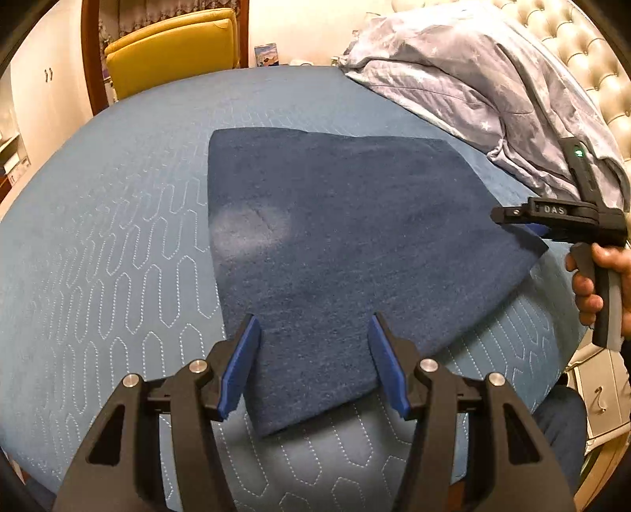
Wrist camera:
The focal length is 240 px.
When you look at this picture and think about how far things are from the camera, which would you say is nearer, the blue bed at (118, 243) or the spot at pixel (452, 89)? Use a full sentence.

Of the blue bed at (118, 243) and the spot at pixel (452, 89), the camera is closer to the blue bed at (118, 243).

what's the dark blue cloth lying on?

the dark blue cloth is on the lighter blue quilted bed.

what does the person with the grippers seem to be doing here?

folding a cloth

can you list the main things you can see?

there's a bed with a tufted headboard, a dark blue cloth, a crumpled greyish-lilac cover, a yellow chair, two grippers and a hand.

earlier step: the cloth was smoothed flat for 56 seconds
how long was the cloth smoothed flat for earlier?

it was smoothed flat for 56 seconds.

